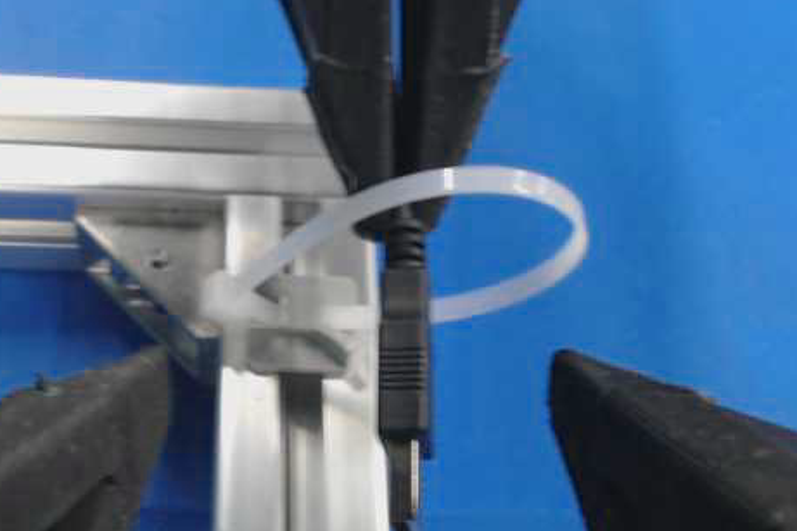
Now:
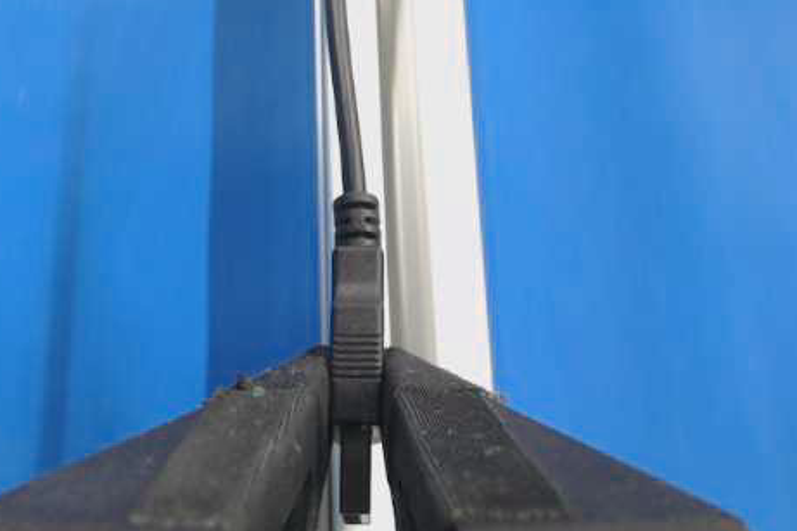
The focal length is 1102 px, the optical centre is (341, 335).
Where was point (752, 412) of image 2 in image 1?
out of view
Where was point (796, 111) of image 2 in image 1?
out of view
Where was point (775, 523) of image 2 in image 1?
out of view
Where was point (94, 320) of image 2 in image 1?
out of view
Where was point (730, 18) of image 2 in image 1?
out of view
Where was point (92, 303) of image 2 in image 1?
out of view
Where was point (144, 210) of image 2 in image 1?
out of view
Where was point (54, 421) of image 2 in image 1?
out of view
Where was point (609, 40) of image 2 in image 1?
out of view
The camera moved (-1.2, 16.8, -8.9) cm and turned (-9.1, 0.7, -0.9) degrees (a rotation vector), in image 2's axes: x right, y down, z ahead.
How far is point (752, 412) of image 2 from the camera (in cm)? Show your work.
Match in image 1: out of view, so can't triangulate
Estimated depth: about 22.7 cm
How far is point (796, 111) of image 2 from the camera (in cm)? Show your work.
Match in image 1: out of view, so can't triangulate
Estimated depth: about 26.0 cm
